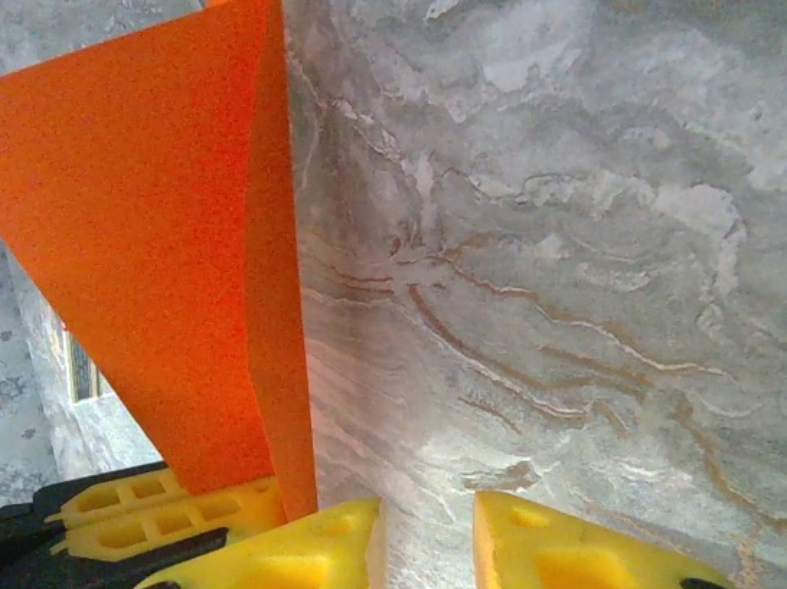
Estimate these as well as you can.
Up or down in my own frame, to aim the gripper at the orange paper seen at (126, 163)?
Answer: Up
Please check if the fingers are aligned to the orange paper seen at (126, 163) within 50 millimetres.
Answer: No
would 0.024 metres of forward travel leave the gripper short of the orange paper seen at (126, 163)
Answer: Yes
